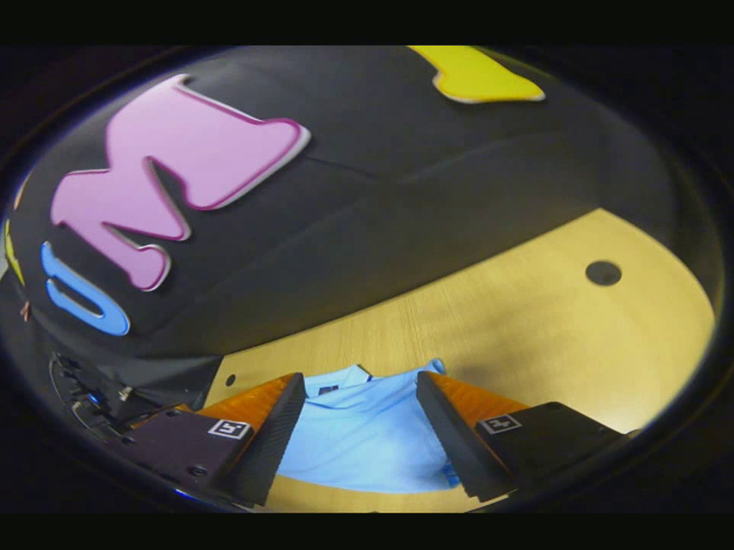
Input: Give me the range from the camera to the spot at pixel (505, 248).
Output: 16.4 in
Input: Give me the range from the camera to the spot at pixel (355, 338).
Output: 19.6 in
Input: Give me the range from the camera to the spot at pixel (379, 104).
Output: 7.3 in
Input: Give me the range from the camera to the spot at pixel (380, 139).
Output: 8.8 in
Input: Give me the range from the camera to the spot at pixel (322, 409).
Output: 14.3 in
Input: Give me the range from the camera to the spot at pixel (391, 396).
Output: 12.8 in
